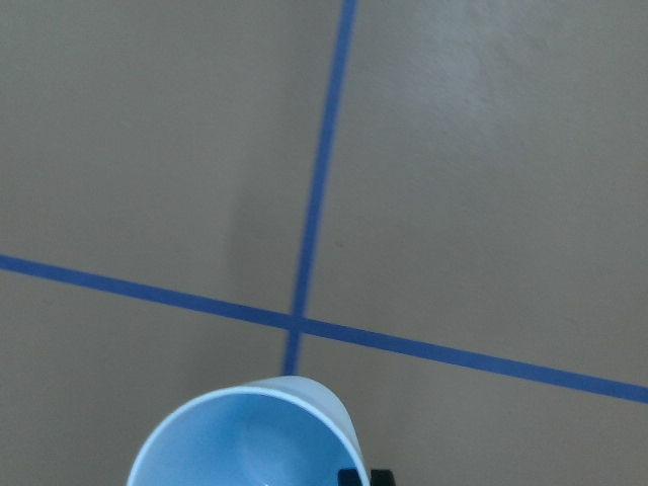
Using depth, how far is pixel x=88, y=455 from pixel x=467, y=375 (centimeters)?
Approximately 25.3 cm
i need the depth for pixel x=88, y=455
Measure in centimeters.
Approximately 30.9 cm
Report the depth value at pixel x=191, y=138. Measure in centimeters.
Approximately 31.5 cm
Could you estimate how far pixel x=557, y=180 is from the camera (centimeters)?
Approximately 29.7 cm
